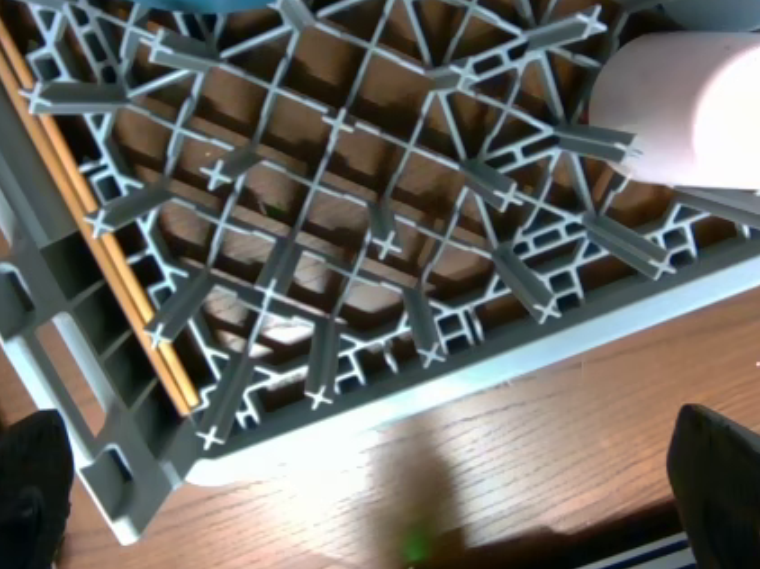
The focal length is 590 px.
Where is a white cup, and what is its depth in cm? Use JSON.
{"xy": [724, 99], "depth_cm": 21.5}
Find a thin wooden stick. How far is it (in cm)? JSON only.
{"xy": [8, 60], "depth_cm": 28.9}
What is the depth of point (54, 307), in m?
0.270
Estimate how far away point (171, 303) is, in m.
0.272
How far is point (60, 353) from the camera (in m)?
0.292
